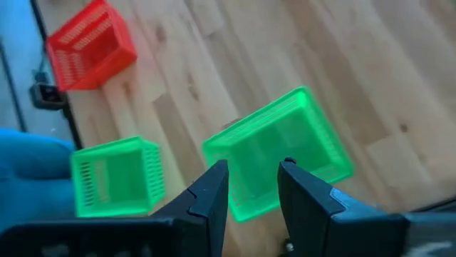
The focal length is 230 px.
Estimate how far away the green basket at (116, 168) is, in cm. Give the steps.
Real size ≈ 15.3 cm
Edge pixels: (74, 183), (162, 173)
Apparent size = √((162 − 74)² + (183 − 173)²) = 89 px
Depth = focal length × real size / apparent size = 230 × 15.3 / 89 = 39.5 cm
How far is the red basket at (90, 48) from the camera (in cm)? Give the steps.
Real size ≈ 15.6 cm
Edge pixels: (55, 72), (125, 23)
Apparent size = √((125 − 55)² + (72 − 23)²) = 85 px
Depth = focal length × real size / apparent size = 230 × 15.6 / 85 = 42.2 cm
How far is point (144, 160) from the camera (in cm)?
34.5
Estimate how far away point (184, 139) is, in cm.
38.1
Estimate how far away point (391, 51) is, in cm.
28.8
